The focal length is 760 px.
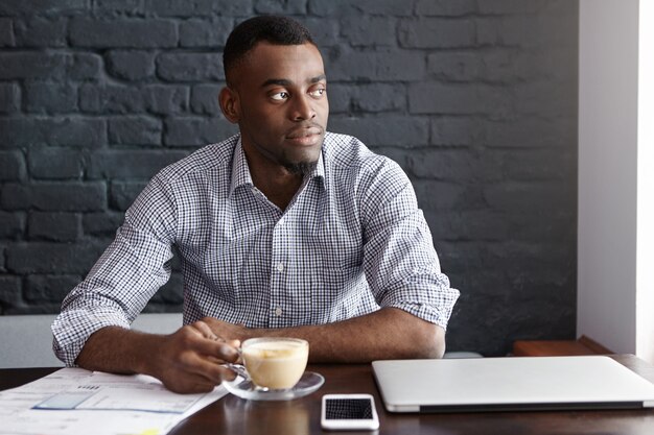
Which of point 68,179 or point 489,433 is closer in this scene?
point 489,433

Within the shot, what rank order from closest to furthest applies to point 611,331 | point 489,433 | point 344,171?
point 489,433, point 344,171, point 611,331

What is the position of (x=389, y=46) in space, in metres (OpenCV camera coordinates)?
(0.18, -0.49, 2.17)

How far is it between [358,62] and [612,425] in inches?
57.1

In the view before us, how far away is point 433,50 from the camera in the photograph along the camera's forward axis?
217 cm

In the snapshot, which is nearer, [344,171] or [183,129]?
[344,171]

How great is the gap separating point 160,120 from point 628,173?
4.17 ft

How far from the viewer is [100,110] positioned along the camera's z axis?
214 cm

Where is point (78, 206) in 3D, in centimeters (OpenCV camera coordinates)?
(-71, -3, 215)

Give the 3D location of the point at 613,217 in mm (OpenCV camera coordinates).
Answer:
(760, 0, 2004)

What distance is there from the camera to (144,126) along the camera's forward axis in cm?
215

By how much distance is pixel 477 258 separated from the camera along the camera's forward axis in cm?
222

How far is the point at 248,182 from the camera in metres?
1.66

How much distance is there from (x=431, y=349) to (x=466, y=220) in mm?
885

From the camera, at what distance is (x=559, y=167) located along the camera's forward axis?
7.26 feet

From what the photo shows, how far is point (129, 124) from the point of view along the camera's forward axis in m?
2.15

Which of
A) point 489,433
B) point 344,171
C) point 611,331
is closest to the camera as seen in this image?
point 489,433

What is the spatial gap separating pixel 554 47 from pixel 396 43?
460 millimetres

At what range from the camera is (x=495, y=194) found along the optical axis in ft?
7.24

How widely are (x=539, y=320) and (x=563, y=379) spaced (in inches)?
48.8

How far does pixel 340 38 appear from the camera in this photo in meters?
2.16

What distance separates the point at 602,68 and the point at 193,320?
1.28 m

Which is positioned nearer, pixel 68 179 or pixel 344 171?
pixel 344 171
